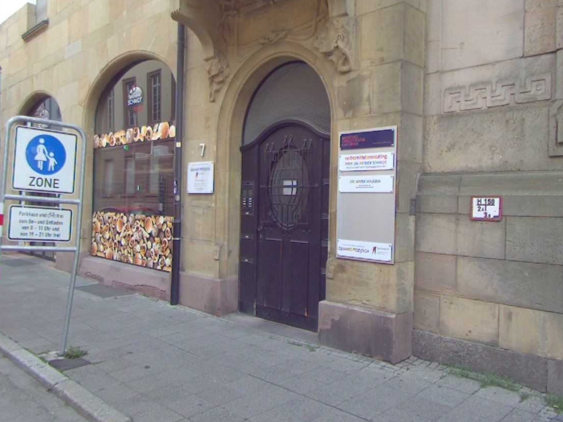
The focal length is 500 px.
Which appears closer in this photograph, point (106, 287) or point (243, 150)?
point (243, 150)

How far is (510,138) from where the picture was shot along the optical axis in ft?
14.1

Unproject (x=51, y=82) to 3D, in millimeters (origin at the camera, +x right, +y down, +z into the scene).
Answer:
(-4816, -2568, 10002)

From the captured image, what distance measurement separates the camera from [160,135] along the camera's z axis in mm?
7621

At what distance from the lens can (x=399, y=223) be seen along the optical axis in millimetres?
4676

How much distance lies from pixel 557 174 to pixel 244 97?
3608 millimetres

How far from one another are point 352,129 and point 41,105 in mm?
8739

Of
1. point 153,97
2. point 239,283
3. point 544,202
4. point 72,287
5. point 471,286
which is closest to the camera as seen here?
point 544,202

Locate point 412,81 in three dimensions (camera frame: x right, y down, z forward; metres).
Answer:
(1.20, -1.15, 4.75)

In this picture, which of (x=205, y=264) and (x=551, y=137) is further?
(x=205, y=264)

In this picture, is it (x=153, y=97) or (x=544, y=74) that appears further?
(x=153, y=97)

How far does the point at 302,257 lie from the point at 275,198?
1661 millimetres

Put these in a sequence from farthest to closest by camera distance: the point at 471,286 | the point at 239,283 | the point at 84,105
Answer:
the point at 84,105 → the point at 239,283 → the point at 471,286

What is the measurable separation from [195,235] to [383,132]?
3.04m

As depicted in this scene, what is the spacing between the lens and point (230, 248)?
254 inches

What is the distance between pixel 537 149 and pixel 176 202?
14.3 feet

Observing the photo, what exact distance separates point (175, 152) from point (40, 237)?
8.29 feet

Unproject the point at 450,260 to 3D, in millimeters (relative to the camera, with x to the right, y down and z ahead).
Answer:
(1466, 415, 4557)

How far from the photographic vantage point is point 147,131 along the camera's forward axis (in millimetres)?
7749

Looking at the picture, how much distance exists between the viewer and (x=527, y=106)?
419 centimetres

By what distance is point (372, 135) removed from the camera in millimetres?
4699

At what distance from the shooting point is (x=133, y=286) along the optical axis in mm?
7711

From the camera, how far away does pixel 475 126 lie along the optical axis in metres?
4.50
